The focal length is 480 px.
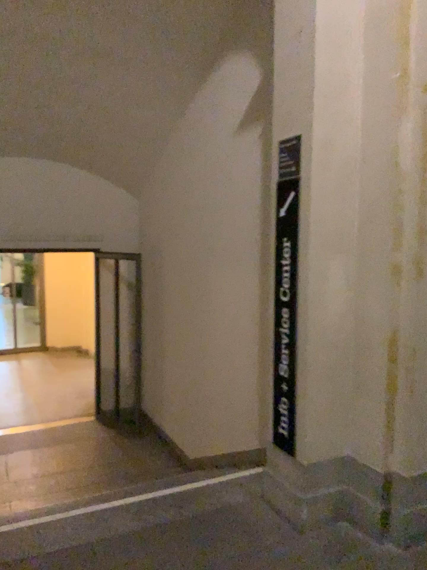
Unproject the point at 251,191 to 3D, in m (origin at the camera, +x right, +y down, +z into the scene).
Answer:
(0.28, -0.69, 3.63)

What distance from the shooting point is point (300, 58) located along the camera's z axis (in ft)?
7.90

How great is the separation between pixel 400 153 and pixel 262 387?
194 centimetres

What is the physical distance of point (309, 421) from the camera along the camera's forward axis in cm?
255

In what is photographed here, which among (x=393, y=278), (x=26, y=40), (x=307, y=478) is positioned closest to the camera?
(x=393, y=278)

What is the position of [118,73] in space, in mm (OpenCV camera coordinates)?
(-898, -1949, 4461)

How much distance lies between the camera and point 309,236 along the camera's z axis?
2439mm

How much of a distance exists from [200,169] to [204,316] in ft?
4.48

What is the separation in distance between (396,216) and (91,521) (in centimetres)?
227

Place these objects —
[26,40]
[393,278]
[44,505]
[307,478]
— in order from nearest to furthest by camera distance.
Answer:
[393,278] < [307,478] < [44,505] < [26,40]

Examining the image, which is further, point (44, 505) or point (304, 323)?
point (44, 505)

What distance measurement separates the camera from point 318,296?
98.0 inches

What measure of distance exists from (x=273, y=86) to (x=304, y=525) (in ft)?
7.91

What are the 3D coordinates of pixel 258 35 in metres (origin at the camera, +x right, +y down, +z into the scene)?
(0.31, -1.76, 3.42)

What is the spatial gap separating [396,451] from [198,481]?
4.06 feet

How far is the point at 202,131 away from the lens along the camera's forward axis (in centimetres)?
439

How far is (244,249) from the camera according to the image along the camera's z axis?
3.73m

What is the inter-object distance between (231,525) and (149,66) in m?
3.77

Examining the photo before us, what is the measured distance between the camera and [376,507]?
247 cm

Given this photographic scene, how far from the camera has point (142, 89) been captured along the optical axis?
462 centimetres

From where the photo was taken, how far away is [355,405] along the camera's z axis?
8.40ft

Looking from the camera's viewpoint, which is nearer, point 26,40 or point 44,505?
point 44,505

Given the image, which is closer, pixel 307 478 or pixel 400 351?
pixel 400 351
